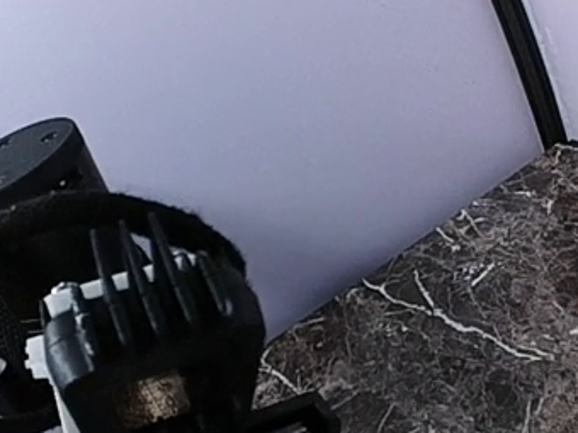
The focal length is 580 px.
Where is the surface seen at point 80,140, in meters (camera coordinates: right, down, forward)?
(-0.068, -0.026, 0.184)

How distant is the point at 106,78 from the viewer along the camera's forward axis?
2.004 ft

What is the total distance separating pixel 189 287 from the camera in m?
0.092

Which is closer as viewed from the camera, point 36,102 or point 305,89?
point 36,102

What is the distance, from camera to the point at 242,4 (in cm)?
63.5

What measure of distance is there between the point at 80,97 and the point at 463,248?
1.556ft

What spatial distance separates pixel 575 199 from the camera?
2.115ft

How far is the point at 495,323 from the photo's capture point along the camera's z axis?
0.552 m

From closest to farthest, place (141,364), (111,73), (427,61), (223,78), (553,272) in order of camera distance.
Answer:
(141,364)
(553,272)
(111,73)
(223,78)
(427,61)

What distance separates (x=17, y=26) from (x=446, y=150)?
1.828 ft

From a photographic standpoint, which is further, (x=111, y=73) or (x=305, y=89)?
(x=305, y=89)

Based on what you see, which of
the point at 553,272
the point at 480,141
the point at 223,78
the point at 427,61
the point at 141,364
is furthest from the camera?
the point at 480,141

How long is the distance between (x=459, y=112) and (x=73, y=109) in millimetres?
492

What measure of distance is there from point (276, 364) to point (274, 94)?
31.8 centimetres

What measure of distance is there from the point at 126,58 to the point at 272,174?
22.1 centimetres

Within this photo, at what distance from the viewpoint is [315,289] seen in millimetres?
764

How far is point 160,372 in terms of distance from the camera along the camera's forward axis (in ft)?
0.318

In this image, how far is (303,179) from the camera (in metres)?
0.718

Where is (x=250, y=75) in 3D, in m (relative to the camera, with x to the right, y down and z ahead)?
(-0.044, -0.164, 0.663)

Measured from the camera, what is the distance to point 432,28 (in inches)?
28.24

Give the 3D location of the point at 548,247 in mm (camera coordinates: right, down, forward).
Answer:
(288, 29, 604)

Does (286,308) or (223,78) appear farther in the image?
(286,308)

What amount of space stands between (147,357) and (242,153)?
0.603m
